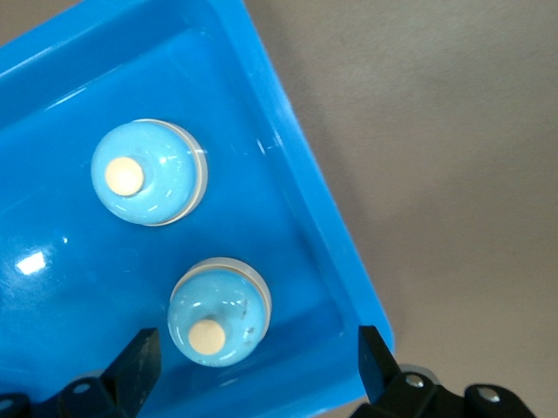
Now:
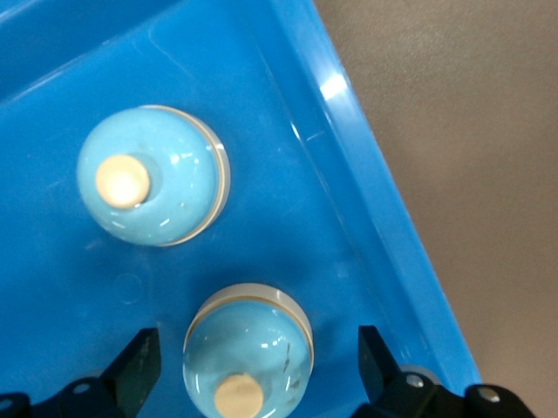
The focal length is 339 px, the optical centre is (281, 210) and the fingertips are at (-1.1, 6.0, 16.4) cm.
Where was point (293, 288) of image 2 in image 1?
[256, 263]
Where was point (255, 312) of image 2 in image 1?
[224, 277]
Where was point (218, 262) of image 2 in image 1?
[198, 240]
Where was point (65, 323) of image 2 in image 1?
[79, 286]
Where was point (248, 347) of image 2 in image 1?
[216, 302]
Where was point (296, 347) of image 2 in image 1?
[252, 302]
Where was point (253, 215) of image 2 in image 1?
[225, 204]
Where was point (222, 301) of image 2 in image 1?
[200, 269]
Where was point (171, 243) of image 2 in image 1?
[160, 223]
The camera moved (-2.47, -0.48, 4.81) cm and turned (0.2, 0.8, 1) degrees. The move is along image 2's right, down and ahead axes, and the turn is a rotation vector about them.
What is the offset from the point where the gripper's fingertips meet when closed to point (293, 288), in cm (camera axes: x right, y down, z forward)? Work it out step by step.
In image 1: (256, 263)
Lens distortion: small
Without the rotation = (256, 263) rotated by (-0.2, -0.8, -1) degrees = (252, 265)
Shift in x = 252 − 293 = -41 px
Pixels from centre = 252 − 281 = -29 px
Depth = (focal length × move right − pixels from centre × move ahead) ÷ shift = (339 × (-2.47) − (-29) × 4.81) ÷ (-41) = (-837.33 − (-139.49)) ÷ (-41) = -697.84 ÷ (-41) = 17.0 cm
Right of the camera = (x − centre x) × depth ÷ focal length = (293 − 281) × 17.0 ÷ 339 = 0.6 cm
Down from the camera = (y − centre y) × depth ÷ focal length = (288 − 210) × 17.0 ÷ 339 = 3.9 cm
From the fingertips = (right, down, depth) − fingertips = (0.6, 3.9, 17.0) − (-1.1, 6.0, 16.4) = (1.7, -2.1, 0.6) cm
Between the fingers? no
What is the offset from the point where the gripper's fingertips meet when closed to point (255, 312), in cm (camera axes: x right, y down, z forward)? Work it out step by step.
In image 1: (224, 277)
Lens distortion: small
Without the rotation = (224, 277) rotated by (-0.2, -0.8, -1) degrees = (220, 279)
Shift in x = 220 − 255 = -35 px
Pixels from centre = 220 − 281 = -61 px
Depth = (focal length × move right − pixels from centre × move ahead) ÷ shift = (339 × (-2.47) − (-61) × 4.81) ÷ (-35) = (-837.33 − (-293.41)) ÷ (-35) = -543.92 ÷ (-35) = 15.5 cm
Right of the camera = (x − centre x) × depth ÷ focal length = (255 − 281) × 15.5 ÷ 339 = -1.2 cm
Down from the camera = (y − centre y) × depth ÷ focal length = (312 − 210) × 15.5 ÷ 339 = 4.7 cm
From the fingertips = (right, down, depth) − fingertips = (-1.2, 4.7, 15.5) − (-1.1, 6.0, 16.4) = (-0.1, -1.3, -0.9) cm
Between the fingers? maybe
